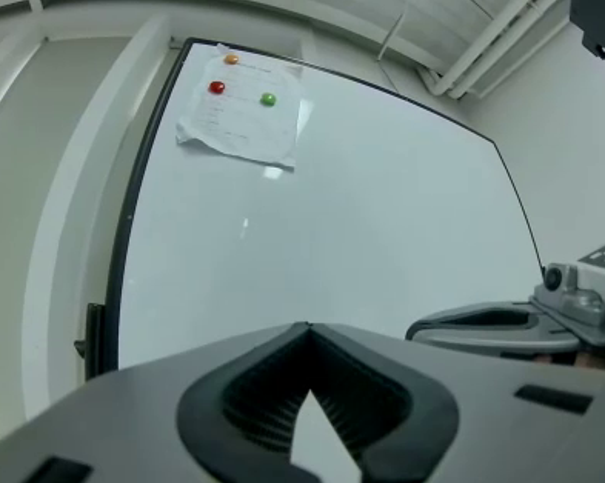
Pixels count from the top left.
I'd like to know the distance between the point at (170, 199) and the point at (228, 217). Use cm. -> 8.7 centimeters
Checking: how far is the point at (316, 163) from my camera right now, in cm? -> 40.0 centimeters
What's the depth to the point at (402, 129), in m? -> 0.535 meters
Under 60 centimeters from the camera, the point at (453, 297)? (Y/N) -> Y
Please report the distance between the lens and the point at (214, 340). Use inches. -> 10.6 inches
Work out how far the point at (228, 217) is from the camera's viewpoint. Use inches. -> 12.6 inches
